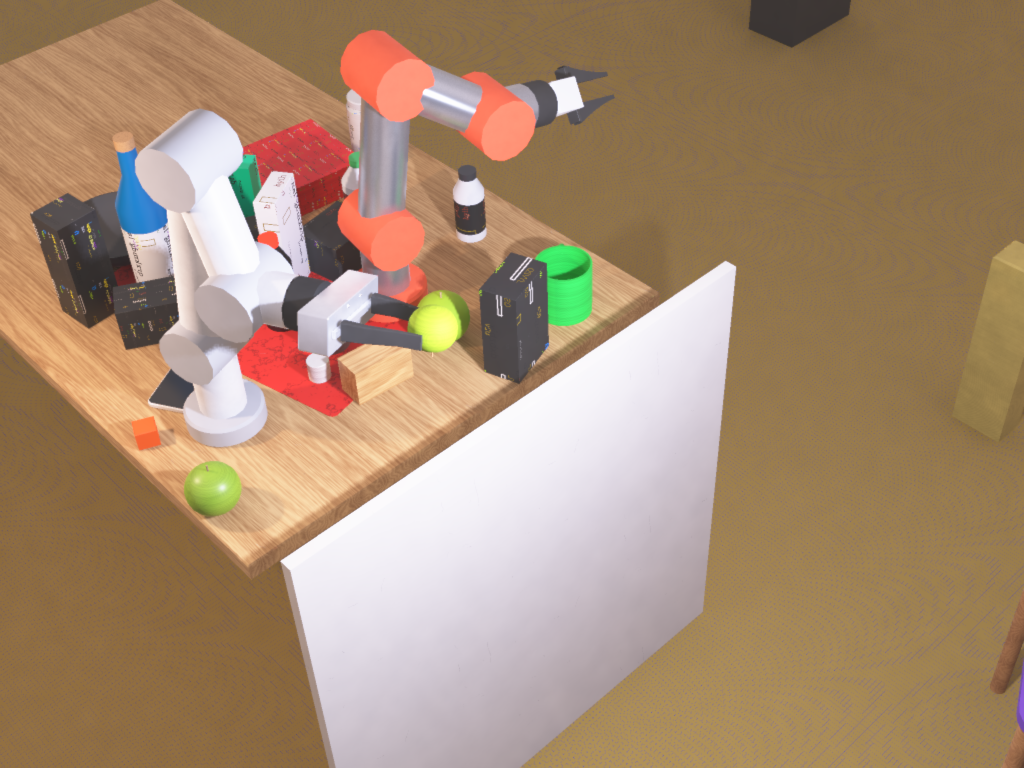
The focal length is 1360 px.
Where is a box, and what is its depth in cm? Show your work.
Location: (145, 311)
Opposite edges: (142, 282), (153, 343)
Size in the image = sqrt((153 - 142)**2 + (343 - 282)**2) = 62 px
Physical size ~ 9.6 cm
Depth = focal length * physical size / size in the image = 1360 * 9.6 / 62 = 210.6 cm
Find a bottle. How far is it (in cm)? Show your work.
Location: (469, 206)
Opposite edges: (466, 165), (471, 241)
Size in the image = sqrt((471 - 466)**2 + (241 - 165)**2) = 76 px
Physical size ~ 13.2 cm
Depth = focal length * physical size / size in the image = 1360 * 13.2 / 76 = 236.2 cm
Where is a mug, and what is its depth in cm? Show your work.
Location: (571, 293)
Opposite edges: (560, 244), (576, 323)
Size in the image = sqrt((576 - 560)**2 + (323 - 244)**2) = 81 px
Physical size ~ 12.8 cm
Depth = focal length * physical size / size in the image = 1360 * 12.8 / 81 = 214.9 cm
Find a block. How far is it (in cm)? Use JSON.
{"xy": [374, 370], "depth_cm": 199.7}
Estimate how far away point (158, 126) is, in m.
2.604
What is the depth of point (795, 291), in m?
3.290
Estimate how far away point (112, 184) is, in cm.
246.6
